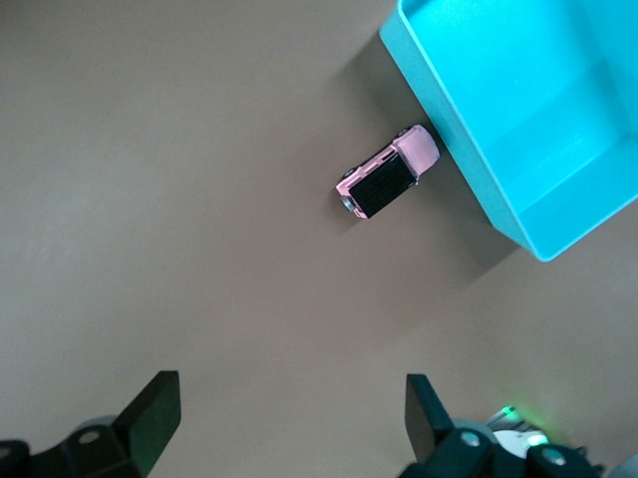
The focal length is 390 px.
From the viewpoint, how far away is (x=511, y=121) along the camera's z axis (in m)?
0.479

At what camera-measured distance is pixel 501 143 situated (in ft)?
1.598

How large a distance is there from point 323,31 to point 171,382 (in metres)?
0.397

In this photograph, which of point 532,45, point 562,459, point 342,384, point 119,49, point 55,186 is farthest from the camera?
point 342,384

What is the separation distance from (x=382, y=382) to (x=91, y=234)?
437 millimetres

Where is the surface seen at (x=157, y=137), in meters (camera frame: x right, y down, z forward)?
(-0.182, -0.114, 0.425)

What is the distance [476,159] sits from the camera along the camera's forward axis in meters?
0.395

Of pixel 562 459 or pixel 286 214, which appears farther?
pixel 286 214

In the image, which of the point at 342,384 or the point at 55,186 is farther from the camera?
the point at 342,384

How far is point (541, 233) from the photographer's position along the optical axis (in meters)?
0.478

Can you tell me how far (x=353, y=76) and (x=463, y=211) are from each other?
222 mm

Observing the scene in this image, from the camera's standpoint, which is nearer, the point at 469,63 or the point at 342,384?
the point at 469,63

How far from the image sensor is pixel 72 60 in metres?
0.392

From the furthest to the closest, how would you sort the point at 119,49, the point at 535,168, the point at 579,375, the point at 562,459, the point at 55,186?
the point at 579,375 → the point at 535,168 → the point at 55,186 → the point at 119,49 → the point at 562,459

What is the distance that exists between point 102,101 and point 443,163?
1.300ft

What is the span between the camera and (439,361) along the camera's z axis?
57.3 cm

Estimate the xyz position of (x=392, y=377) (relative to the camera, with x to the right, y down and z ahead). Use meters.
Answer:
(0.105, 0.204, 0.570)

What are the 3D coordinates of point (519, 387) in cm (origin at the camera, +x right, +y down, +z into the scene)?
(31.8, 23.7, 61.3)

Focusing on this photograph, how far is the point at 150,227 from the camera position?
453mm

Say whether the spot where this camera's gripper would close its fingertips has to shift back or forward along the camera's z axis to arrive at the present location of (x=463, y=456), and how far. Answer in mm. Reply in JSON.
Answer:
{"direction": "back", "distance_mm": 67}

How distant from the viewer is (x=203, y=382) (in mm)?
526

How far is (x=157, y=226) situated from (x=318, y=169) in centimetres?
20.3

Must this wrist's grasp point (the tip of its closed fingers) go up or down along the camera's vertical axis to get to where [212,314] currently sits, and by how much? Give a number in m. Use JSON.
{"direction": "down", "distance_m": 0.036}

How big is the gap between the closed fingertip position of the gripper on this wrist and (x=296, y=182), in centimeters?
32.7

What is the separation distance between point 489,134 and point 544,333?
32.2 centimetres

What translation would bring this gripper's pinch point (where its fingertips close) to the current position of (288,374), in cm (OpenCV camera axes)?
(-3.5, 13.0, 37.8)

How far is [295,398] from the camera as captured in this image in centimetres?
55.6
